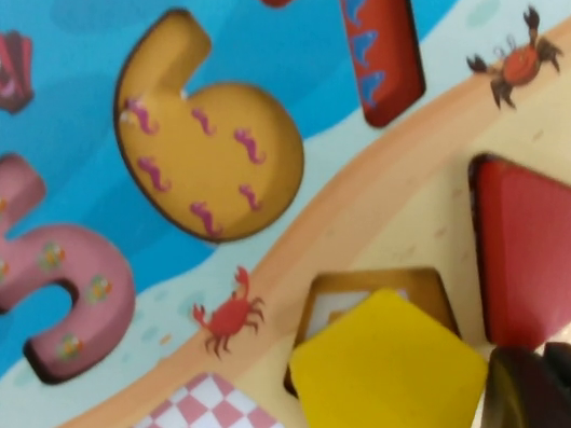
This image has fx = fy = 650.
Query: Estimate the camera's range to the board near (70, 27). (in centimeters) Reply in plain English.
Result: The board near (70, 27) lies at roughly 11.0 cm from the camera.
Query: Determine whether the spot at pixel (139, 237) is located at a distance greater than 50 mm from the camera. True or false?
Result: true
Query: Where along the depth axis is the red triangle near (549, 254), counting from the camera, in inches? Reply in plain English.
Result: The camera is separated from the red triangle near (549, 254) by 4.5 in.
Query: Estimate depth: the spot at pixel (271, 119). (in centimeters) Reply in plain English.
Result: In this image, the depth of the spot at pixel (271, 119) is roughly 11.5 cm.
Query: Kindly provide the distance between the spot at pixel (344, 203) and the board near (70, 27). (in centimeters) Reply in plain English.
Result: From the spot at pixel (344, 203) to the board near (70, 27) it is 5.5 cm.
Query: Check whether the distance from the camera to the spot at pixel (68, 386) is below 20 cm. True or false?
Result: true
